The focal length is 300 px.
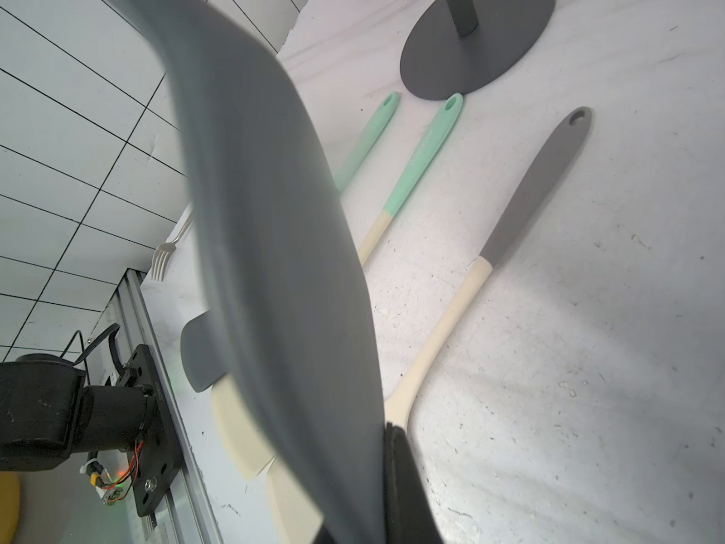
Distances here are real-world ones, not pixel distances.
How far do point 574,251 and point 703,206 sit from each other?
59mm

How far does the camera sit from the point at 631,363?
145 mm

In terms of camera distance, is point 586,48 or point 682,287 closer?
point 682,287

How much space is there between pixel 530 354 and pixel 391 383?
0.305 ft

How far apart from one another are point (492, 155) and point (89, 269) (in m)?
0.67

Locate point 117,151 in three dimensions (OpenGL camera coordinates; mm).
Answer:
(-394, 182, -508)

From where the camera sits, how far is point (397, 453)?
3.14 inches

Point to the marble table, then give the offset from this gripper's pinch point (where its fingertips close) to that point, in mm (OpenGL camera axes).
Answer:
(658, 328), offset (142, 24, -48)

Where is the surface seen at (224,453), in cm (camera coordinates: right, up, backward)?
(-13.0, -15.9, -29.4)

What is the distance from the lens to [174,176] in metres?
0.57

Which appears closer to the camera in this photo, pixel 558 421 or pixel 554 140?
pixel 558 421

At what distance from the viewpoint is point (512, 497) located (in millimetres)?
157

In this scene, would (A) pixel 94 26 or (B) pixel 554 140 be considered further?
(A) pixel 94 26

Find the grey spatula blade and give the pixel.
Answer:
(273, 264)

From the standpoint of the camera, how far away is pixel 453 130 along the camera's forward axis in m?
0.25

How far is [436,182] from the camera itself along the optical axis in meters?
0.25

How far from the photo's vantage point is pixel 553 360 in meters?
0.17

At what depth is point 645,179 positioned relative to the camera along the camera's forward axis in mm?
165

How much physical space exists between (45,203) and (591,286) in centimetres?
69.3
